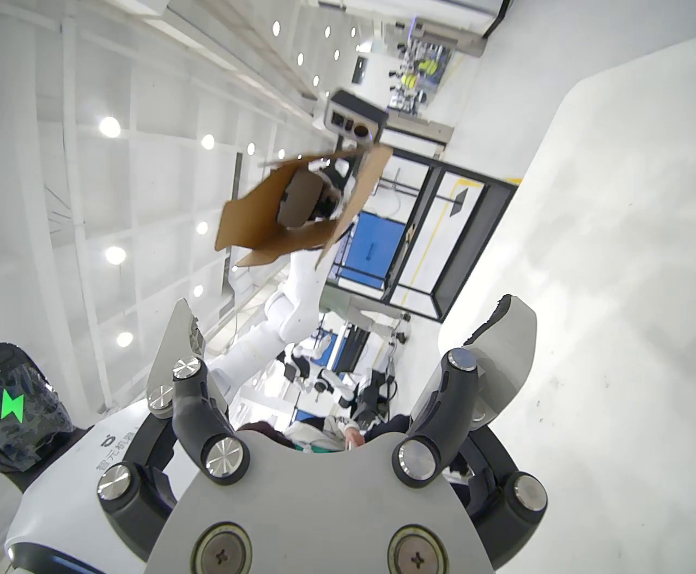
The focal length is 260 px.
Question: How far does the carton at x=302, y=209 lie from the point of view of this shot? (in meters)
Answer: 0.21 metres

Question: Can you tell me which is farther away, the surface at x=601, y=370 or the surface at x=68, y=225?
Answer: The surface at x=68, y=225

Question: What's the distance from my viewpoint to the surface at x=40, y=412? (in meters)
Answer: 0.38 metres

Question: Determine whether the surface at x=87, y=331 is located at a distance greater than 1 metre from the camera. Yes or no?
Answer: Yes

